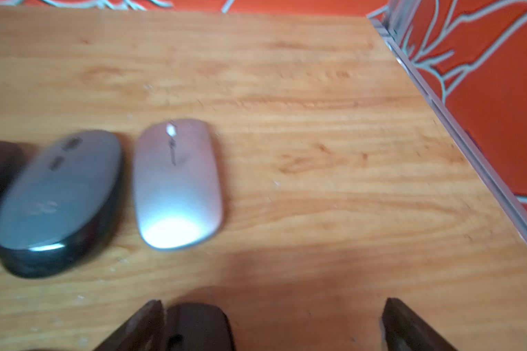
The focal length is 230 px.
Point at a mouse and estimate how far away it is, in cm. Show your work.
Pixel: (179, 206)
Edges: (133, 190), (218, 177)
Apparent size = sqrt((218 - 133)**2 + (190 - 177)**2) = 86 px
Real size ~ 5.8 cm
Distance from the camera = focal length * real size / apparent size = 230 * 5.8 / 86 = 15.5 cm
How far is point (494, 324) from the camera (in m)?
0.146
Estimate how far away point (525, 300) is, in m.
0.156
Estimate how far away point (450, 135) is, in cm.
25.2
